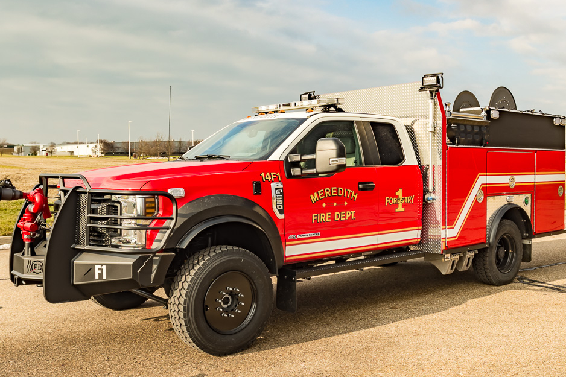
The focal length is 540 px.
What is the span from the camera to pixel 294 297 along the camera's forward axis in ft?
16.8

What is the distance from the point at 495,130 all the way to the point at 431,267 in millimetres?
2717

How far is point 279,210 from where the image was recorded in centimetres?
496

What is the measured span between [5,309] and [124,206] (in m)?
2.82

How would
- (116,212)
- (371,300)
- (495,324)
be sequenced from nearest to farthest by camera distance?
(116,212)
(495,324)
(371,300)

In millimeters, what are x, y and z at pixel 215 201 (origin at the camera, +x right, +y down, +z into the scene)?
(-569, 106, 4514)

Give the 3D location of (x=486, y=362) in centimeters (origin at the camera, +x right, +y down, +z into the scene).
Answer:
(167, 144, 439)

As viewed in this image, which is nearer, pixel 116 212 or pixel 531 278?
pixel 116 212

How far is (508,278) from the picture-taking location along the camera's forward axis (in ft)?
24.1

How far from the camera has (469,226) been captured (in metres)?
6.72

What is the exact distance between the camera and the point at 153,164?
5113 mm

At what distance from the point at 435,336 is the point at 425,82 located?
2.98m

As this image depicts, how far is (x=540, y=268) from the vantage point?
851 cm

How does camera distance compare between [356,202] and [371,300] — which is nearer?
[356,202]

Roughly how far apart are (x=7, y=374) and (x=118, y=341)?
100 centimetres

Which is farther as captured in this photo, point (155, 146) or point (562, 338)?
point (155, 146)

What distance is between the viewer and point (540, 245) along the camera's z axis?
10905mm

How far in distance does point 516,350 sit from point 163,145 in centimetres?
4249

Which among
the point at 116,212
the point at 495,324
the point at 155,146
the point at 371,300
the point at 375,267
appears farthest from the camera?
the point at 155,146

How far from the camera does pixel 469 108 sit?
24.3 feet

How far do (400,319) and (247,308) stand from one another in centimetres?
188

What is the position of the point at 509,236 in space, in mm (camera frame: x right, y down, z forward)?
(3175, 668, 7444)

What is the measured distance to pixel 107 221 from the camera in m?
4.39
